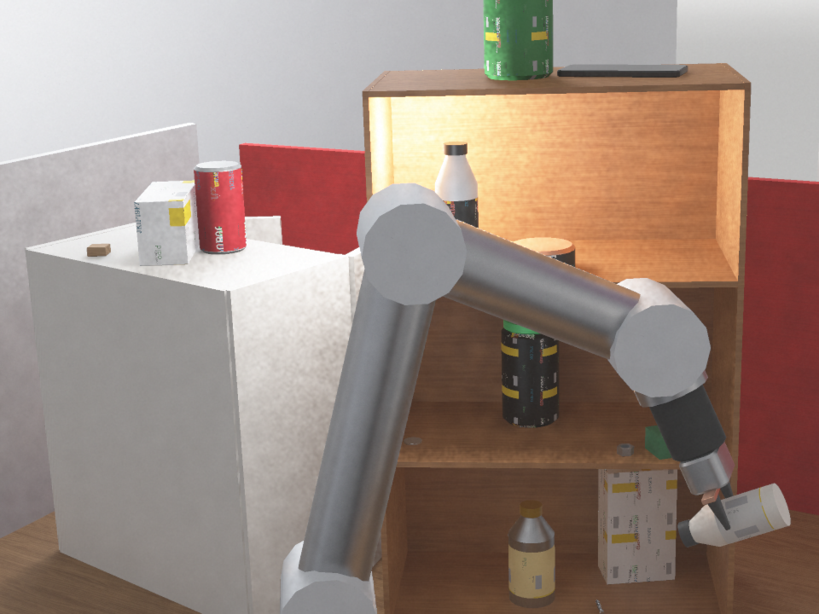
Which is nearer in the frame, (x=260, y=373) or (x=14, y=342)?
(x=260, y=373)

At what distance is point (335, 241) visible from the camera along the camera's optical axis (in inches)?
97.85

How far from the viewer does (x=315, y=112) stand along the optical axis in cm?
513.4

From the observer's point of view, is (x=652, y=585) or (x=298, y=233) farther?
(x=298, y=233)

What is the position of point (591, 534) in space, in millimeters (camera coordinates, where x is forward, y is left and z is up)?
(1992, -269, -336)

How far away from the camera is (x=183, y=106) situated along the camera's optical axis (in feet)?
15.476

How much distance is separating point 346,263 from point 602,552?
1.805ft

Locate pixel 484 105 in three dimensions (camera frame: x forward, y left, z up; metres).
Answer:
(1.835, -0.102, 0.274)

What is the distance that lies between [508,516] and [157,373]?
563 millimetres

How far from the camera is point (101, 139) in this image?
4.514 metres

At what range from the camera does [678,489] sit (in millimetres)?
1959

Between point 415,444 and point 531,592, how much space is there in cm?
26.3

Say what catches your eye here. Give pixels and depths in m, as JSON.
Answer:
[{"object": "block", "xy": [98, 250], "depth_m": 1.892}, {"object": "bottle", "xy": [740, 518], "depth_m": 1.524}]

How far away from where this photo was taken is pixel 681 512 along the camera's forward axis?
6.459 ft

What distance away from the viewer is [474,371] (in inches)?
76.41

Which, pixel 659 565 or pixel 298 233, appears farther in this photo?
pixel 298 233

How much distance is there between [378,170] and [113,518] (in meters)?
0.674

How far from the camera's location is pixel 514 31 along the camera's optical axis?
165.5 cm
